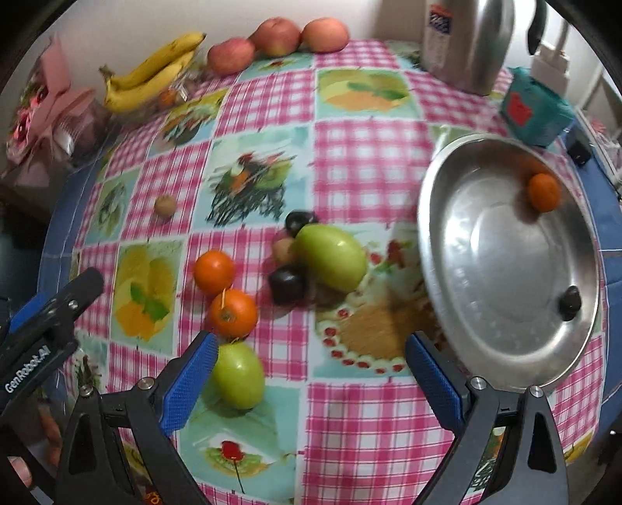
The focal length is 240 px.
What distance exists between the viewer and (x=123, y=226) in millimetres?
239

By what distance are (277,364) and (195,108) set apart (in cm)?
35.9

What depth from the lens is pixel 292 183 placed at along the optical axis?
207 millimetres

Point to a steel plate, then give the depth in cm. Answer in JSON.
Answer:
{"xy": [485, 295], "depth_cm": 15.6}

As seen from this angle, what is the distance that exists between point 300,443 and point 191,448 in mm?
110

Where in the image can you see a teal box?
[536,109]

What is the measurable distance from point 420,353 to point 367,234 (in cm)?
11.2

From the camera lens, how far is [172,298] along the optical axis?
0.659ft

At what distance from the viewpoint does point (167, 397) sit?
59 millimetres

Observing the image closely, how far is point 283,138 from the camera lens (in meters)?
0.222

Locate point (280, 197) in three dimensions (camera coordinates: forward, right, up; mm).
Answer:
(205, -26, 62)

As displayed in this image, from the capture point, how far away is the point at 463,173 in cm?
17.3

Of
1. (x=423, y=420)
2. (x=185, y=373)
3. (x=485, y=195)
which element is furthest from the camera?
(x=485, y=195)

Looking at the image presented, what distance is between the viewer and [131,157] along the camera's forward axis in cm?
27.2

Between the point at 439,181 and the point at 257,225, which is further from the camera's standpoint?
the point at 257,225

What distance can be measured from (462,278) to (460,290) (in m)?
0.011

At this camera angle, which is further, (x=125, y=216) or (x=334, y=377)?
(x=125, y=216)

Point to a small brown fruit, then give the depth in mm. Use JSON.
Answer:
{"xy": [164, 205], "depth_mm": 206}

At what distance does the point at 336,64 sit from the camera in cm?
24.6

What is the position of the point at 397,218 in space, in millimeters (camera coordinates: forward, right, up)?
(184, 72, 40)

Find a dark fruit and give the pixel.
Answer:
[570, 300]
